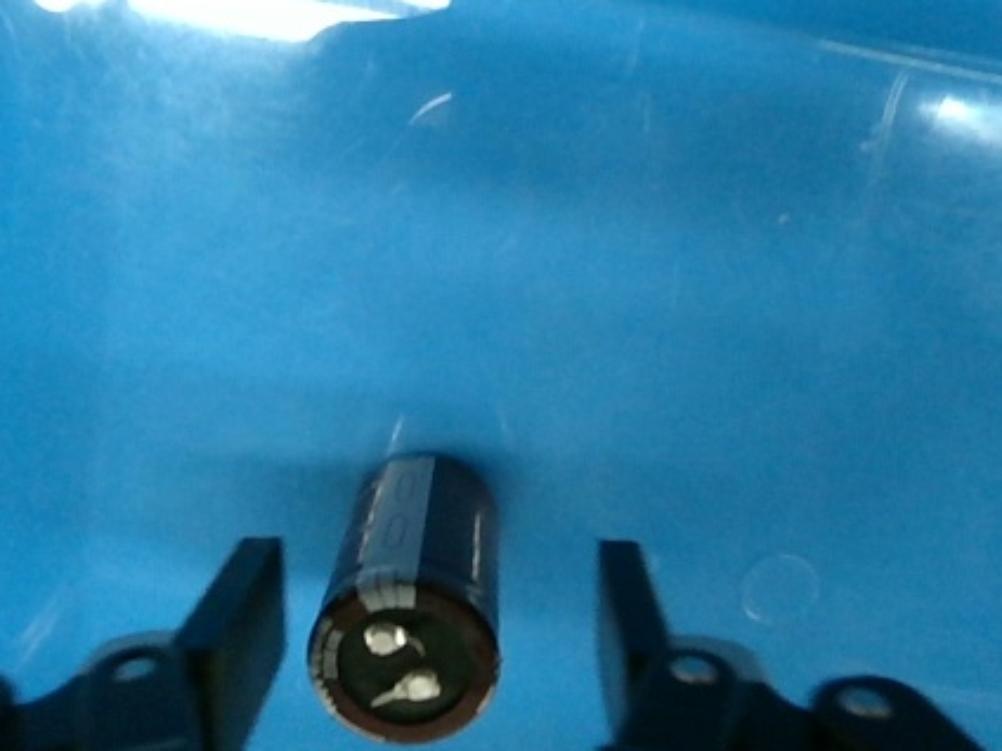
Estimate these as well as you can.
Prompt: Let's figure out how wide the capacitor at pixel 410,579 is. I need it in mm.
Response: Roughly 27 millimetres

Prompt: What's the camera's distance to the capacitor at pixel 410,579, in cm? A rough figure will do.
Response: Roughly 14 centimetres

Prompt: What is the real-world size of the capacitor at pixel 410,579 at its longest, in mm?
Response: Roughly 52 millimetres

